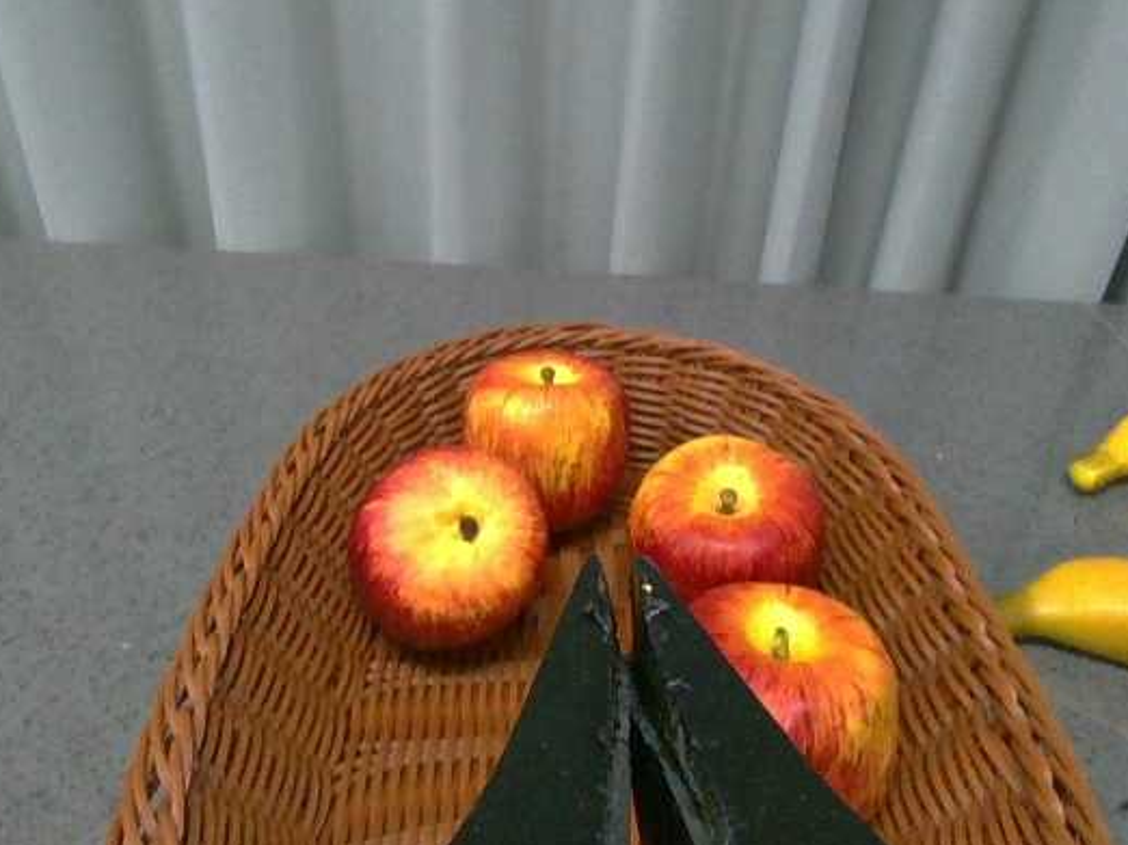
The physical width of the small apple at (446, 537) comes out to 6.7 cm.
